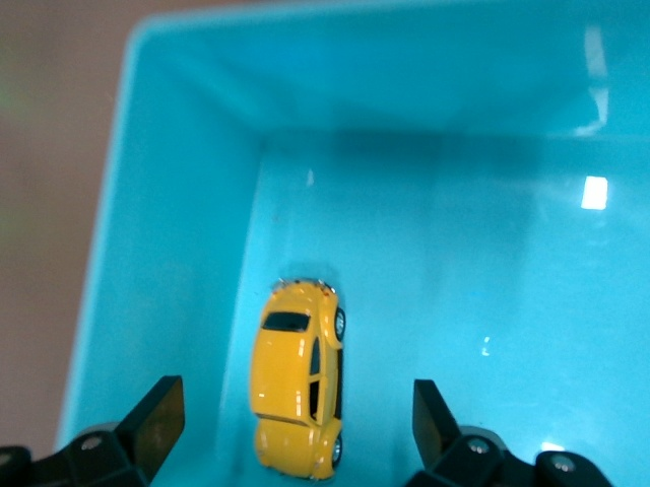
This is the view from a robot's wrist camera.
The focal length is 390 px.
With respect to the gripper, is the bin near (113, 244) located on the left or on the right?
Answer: The bin is positioned to the gripper's left.
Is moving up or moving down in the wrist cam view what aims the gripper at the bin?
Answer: Per the wrist feed, pointing the jaws at the bin needs a move up.
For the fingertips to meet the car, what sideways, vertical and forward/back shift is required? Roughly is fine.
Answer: The arm brings its fingertips to the car by translating the gripper 0 cm left, 2 cm down and 3 cm forward.
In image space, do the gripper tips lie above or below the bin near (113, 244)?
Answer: In the image, the gripper tips are below the bin near (113, 244).
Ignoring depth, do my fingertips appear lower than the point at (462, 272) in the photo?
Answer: Yes.
